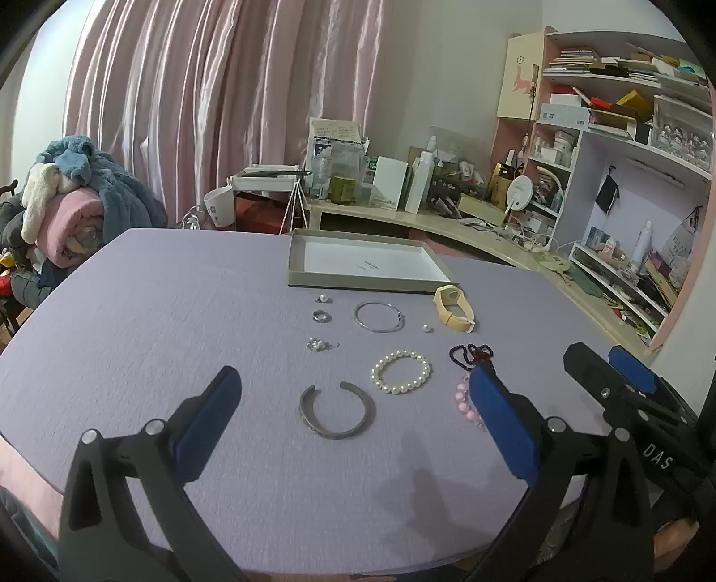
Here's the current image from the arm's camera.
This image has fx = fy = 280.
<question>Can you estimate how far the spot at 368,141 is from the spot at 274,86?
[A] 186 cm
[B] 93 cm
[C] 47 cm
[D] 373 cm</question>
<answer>C</answer>
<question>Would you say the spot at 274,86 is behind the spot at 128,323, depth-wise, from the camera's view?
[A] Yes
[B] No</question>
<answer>A</answer>
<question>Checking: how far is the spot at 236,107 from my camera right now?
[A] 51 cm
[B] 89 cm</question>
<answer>B</answer>
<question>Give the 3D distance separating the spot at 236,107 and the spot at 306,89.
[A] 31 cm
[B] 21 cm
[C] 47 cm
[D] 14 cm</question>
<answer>A</answer>
